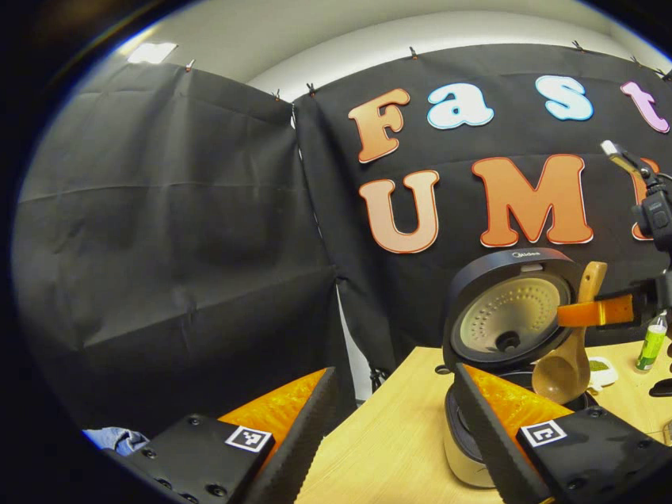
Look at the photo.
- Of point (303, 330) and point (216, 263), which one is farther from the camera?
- point (303, 330)
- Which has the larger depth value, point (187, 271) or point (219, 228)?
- point (219, 228)
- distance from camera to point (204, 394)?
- approx. 55.2 centimeters
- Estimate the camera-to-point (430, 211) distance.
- approx. 79.0 centimeters
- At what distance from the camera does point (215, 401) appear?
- approx. 57.4 centimeters
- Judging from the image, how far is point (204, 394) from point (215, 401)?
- approx. 5.0 centimeters
